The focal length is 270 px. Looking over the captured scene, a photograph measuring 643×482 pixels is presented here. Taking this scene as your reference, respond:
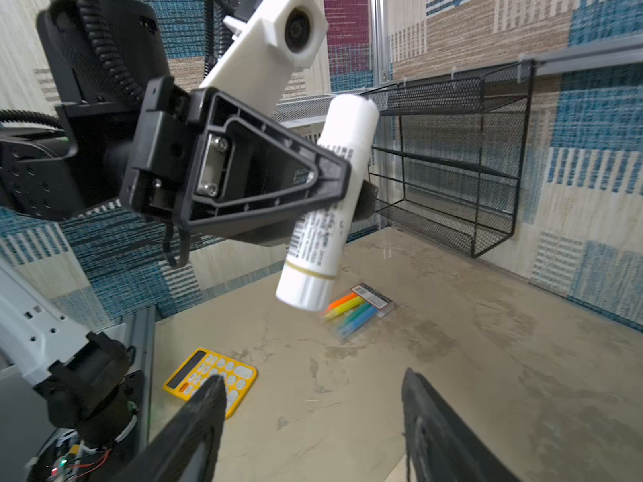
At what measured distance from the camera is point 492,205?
0.60 meters

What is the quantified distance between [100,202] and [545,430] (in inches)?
20.38

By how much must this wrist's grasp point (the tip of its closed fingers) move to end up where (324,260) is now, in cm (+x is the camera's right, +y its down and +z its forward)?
(0.4, -4.1, 2.2)

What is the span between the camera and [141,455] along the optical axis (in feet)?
0.20

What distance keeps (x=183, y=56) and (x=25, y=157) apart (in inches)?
19.43

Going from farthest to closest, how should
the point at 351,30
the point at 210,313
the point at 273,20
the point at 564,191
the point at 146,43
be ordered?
the point at 351,30 → the point at 210,313 → the point at 564,191 → the point at 146,43 → the point at 273,20

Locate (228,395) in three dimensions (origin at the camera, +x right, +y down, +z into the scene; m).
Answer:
(-0.146, 0.225, 0.422)

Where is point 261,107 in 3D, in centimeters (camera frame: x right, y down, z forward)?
(-4.1, -8.4, 18.0)

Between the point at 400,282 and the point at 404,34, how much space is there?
57.4 centimetres

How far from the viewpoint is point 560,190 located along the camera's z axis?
0.50 meters

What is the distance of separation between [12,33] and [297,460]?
763 millimetres

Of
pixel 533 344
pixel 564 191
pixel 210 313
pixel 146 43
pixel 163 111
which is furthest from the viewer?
pixel 210 313

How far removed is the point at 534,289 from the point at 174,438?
0.67 meters

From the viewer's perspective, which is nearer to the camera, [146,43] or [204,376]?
[146,43]

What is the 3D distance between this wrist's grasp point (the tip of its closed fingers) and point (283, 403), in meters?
0.37

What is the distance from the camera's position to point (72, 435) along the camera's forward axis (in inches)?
15.01

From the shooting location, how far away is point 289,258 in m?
0.12

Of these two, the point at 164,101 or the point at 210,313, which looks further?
the point at 210,313

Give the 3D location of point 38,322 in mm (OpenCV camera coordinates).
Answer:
(-337, 91, 316)

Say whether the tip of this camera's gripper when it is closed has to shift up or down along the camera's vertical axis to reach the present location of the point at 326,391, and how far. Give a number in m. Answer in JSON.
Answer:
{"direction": "down", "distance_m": 0.166}

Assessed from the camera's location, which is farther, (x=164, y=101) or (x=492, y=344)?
(x=492, y=344)

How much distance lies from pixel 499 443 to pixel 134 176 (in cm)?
44.3

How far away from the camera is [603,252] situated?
47.5cm

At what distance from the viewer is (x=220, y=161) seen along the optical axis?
0.14m

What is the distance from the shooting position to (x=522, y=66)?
1.470 feet

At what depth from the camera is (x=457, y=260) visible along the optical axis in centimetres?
67.2

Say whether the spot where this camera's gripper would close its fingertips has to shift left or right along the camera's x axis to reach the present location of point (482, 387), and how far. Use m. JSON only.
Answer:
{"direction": "right", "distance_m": 0.231}
